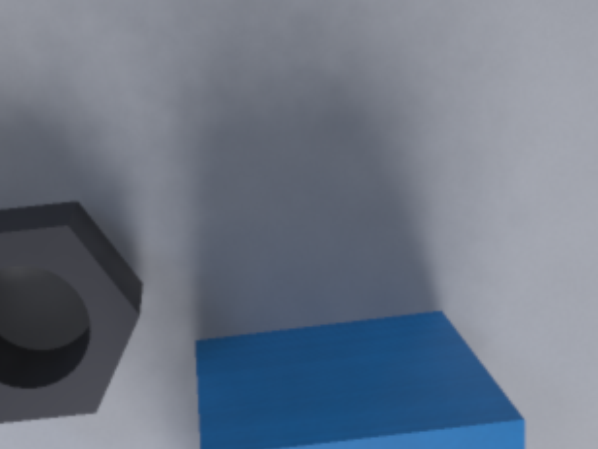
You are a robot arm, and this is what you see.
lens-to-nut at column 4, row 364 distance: 16.5 cm
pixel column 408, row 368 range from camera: 15.8 cm
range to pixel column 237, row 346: 17.3 cm
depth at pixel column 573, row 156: 17.7 cm
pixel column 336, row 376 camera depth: 15.8 cm
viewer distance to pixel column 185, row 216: 17.2 cm
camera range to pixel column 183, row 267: 17.4 cm
